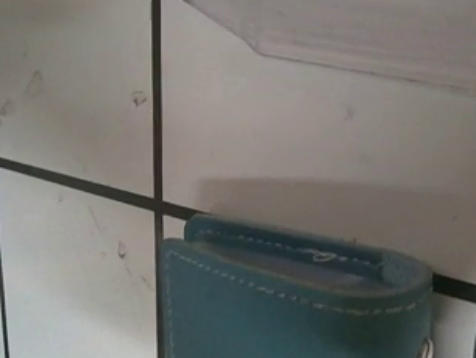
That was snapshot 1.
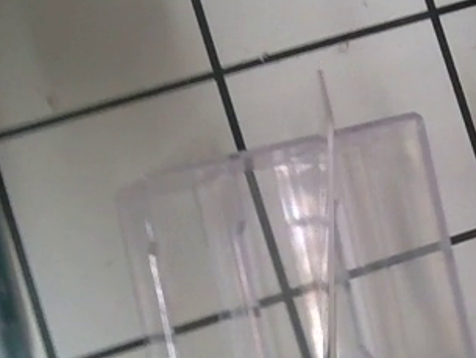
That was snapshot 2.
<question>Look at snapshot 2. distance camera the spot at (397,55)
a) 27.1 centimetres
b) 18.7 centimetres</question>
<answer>a</answer>
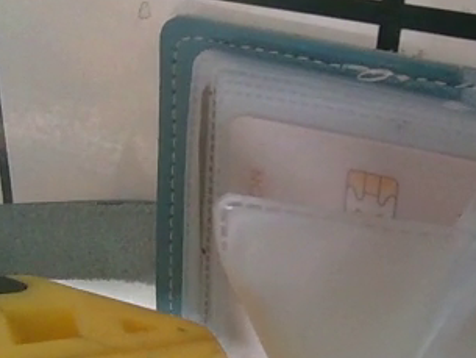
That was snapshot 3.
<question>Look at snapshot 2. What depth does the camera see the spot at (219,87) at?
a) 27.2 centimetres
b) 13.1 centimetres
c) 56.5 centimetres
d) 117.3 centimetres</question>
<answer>a</answer>
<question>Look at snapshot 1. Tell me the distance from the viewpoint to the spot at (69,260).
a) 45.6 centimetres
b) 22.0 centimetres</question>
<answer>b</answer>
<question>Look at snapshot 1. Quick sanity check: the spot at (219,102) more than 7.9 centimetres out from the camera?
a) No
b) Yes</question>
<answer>b</answer>
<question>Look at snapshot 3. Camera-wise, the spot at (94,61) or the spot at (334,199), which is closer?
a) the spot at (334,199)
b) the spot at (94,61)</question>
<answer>a</answer>
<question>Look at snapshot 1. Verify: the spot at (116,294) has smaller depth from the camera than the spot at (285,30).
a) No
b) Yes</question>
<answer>a</answer>
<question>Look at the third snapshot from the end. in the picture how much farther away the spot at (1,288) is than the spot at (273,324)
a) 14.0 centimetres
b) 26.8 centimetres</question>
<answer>a</answer>
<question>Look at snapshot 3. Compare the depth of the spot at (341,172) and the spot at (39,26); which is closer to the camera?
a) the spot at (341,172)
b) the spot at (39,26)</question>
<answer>a</answer>
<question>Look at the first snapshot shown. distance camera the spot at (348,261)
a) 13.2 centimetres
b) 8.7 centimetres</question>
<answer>a</answer>
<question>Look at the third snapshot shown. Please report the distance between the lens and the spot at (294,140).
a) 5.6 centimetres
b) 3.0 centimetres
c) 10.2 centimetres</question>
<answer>c</answer>
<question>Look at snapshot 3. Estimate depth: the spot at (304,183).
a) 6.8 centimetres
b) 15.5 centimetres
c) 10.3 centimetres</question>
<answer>c</answer>
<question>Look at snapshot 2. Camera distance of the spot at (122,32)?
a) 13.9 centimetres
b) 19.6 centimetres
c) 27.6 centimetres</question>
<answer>c</answer>
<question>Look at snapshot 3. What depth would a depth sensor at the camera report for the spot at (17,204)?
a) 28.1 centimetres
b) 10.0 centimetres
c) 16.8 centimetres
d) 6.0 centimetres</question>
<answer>c</answer>
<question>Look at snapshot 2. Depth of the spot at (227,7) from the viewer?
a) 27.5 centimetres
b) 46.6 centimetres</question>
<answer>a</answer>
